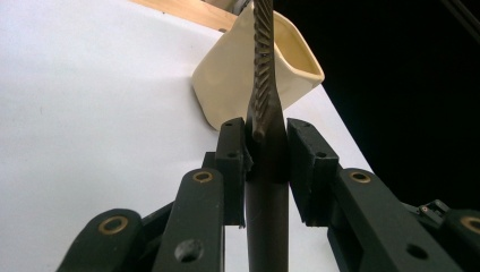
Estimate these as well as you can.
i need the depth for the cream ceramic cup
23.9 cm
